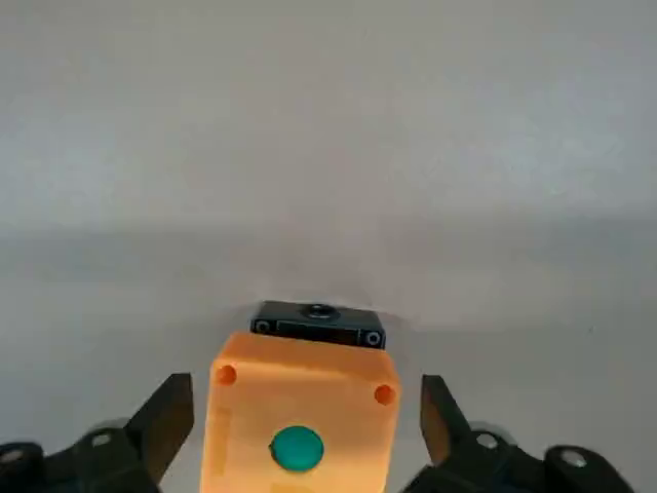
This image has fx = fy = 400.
**What distance separates the small black block from the camera? (Unit: m) Round it. Reply in plain English.**
0.20 metres.

**What's the distance from my viewpoint to the orange button box? (Unit: m) Round it. Reply in plain English.**
Roughly 0.15 metres.

**Quick check: width of the green button? (Unit: m) Round it. Reply in plain English.**
I'd estimate 0.02 metres.

